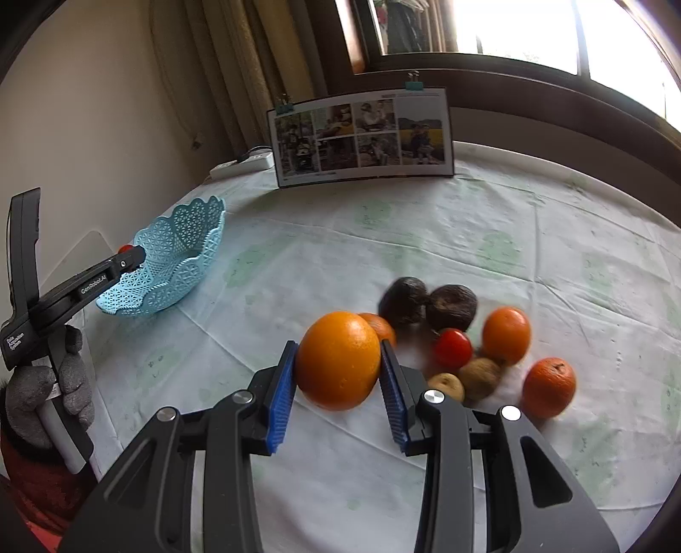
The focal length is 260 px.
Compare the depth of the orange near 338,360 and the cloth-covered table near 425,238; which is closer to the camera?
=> the orange
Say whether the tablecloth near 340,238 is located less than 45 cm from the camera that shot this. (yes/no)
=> yes
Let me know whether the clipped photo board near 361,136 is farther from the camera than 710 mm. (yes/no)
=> no
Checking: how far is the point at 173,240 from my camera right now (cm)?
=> approximately 34.7 cm
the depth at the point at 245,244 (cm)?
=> approximately 32.0 cm
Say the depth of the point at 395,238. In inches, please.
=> approximately 10.4 in
